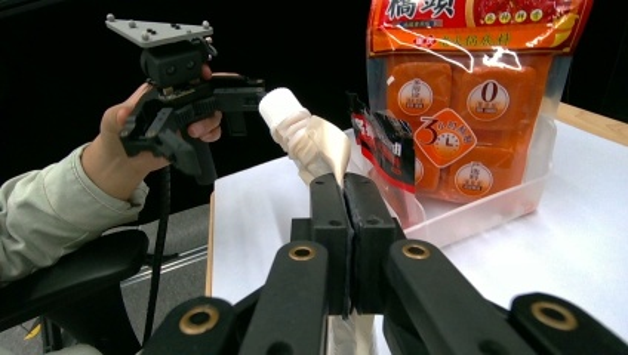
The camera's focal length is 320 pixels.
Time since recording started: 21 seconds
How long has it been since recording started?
It has been 21 seconds since recording started.

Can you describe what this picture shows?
A black gripper is pinching a cream-coloured pouch with a white cap above a white table, with packaged goods in a clear bin on the right and a person's hand holding a black device on the left.

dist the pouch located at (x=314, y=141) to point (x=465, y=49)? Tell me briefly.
Just about 0.244 meters.

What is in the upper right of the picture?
It is a red and orange plastic package with Chinese writing on it, standing in a clear bin.

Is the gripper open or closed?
Closed on a pouch

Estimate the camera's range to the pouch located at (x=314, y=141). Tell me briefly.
It's 0.129 meters away.

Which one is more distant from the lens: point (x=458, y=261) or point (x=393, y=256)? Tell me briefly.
Point (x=458, y=261) is further.

